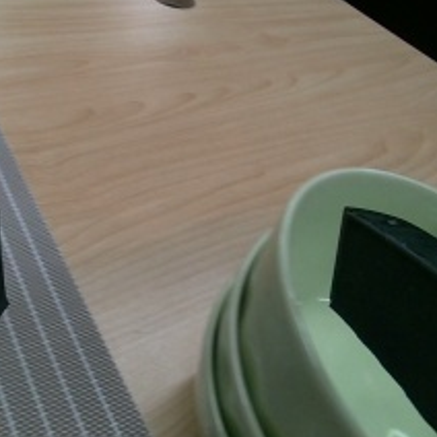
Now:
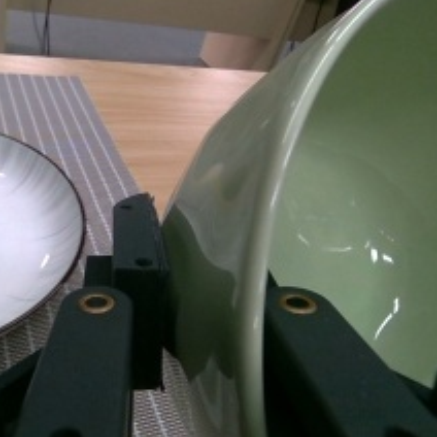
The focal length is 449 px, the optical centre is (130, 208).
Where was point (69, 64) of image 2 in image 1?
out of view
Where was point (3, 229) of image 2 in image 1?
out of view
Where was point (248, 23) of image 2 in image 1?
out of view
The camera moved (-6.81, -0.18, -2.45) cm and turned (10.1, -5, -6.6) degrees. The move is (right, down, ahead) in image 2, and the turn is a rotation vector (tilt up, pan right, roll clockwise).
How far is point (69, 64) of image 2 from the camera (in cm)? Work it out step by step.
In image 1: out of view, so can't triangulate
Depth ≈ 49.1 cm
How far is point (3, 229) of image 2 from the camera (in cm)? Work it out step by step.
In image 1: out of view, so can't triangulate
Depth ≈ 27.4 cm
